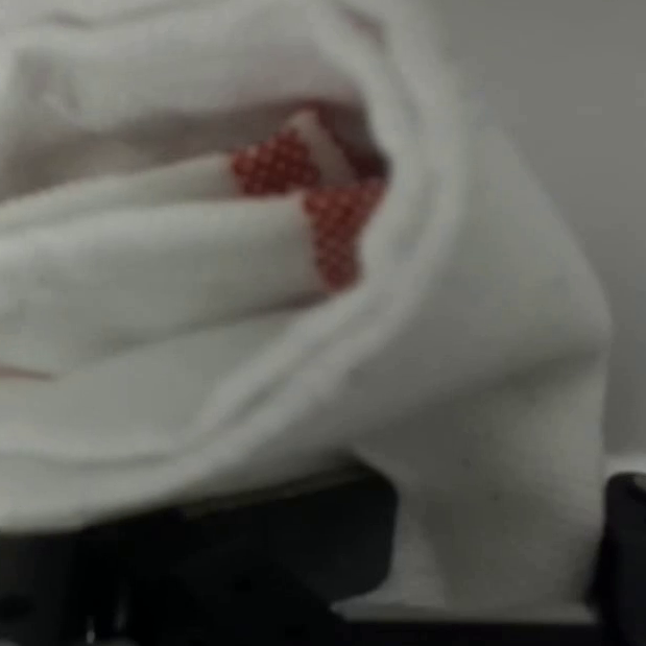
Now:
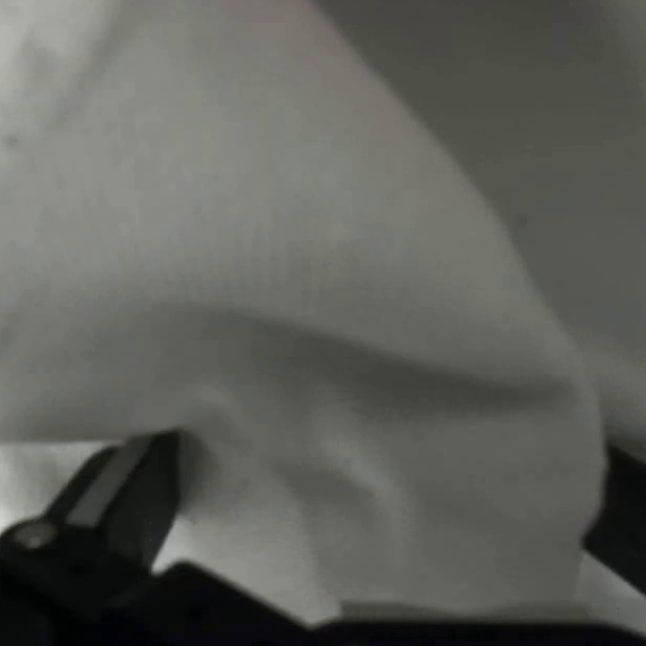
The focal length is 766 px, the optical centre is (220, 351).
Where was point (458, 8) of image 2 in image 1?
out of view
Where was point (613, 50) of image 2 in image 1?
out of view
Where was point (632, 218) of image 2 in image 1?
out of view
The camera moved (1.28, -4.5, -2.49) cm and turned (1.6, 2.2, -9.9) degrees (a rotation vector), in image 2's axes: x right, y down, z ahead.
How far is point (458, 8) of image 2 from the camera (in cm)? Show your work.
Same point in image 1: out of view, so can't triangulate
Estimated depth ≈ 12.6 cm
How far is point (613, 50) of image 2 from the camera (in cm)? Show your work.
Same point in image 1: out of view, so can't triangulate
Estimated depth ≈ 12.6 cm
